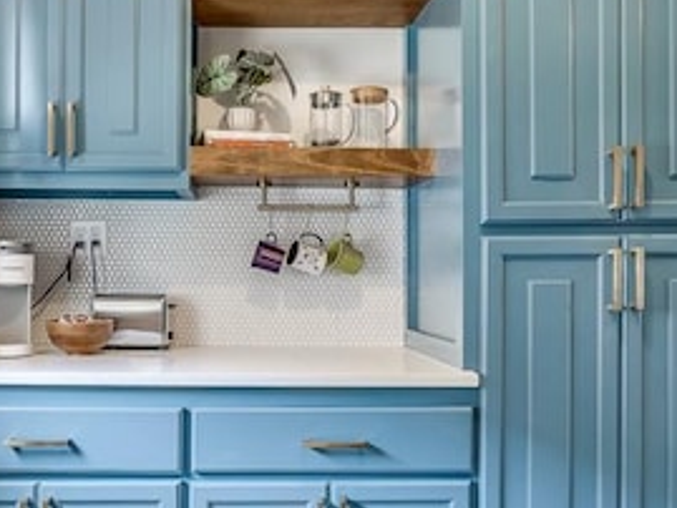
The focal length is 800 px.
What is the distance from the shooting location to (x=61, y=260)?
231cm

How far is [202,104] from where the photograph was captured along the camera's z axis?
2387 mm

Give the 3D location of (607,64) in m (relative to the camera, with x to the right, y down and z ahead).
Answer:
(0.58, -0.41, 1.84)

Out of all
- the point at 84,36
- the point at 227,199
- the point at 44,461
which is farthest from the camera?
the point at 227,199

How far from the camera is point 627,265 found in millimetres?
1819

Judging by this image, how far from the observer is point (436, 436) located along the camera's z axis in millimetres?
1769

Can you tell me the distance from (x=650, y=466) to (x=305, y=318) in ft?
3.33

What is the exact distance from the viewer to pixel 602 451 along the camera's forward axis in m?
1.79

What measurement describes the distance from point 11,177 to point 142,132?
36 centimetres

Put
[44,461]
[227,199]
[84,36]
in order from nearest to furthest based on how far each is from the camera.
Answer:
1. [44,461]
2. [84,36]
3. [227,199]

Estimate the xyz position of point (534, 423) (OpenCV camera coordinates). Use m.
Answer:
(0.42, 0.37, 1.78)

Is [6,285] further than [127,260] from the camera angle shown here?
No

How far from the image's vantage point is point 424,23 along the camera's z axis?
2.25 metres

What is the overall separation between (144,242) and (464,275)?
1023mm

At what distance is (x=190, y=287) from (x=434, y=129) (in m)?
0.85

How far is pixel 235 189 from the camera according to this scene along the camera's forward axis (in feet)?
7.83

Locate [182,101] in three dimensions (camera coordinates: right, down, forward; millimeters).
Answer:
(-407, -388, 2026)

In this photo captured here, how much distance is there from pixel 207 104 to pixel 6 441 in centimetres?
118

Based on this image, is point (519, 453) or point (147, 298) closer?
point (519, 453)

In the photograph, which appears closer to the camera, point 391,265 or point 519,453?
point 519,453

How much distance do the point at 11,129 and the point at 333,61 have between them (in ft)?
3.21

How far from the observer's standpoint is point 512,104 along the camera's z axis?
1821mm

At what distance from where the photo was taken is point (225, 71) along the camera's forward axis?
2.21 meters
